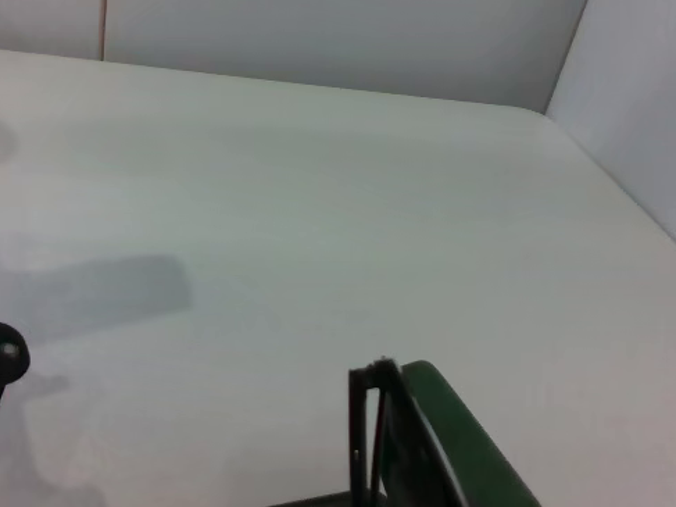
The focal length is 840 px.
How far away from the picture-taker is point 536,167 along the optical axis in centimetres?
64.5

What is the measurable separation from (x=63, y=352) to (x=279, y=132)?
28.2 cm

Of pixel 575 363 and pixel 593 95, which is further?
pixel 593 95

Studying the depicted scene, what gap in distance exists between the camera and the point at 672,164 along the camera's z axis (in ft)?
1.84

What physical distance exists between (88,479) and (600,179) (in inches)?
18.04

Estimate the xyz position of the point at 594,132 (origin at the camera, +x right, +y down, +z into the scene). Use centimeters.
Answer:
(19.5, -9.2, 64.9)

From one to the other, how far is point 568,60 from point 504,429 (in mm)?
414

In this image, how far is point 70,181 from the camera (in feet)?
1.58

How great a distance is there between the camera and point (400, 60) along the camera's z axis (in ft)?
2.27

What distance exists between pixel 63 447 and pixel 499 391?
0.20 m

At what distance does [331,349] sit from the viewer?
40.7 cm

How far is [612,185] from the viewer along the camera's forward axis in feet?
2.07

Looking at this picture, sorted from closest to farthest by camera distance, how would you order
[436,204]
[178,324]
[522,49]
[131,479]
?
[131,479]
[178,324]
[436,204]
[522,49]

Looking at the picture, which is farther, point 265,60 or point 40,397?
point 265,60

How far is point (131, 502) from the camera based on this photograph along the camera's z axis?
12.13 inches

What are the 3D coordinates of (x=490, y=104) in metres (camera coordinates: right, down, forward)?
(0.134, -0.131, 0.742)

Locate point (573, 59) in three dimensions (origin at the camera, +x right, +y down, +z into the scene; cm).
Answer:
(19.1, -15.8, 68.9)

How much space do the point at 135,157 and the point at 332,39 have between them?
0.709 feet

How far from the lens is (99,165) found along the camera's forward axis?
505 mm

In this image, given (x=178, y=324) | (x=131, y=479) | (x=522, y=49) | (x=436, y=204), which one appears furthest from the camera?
(x=522, y=49)

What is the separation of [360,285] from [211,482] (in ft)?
0.54

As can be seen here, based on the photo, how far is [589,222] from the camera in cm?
57.8
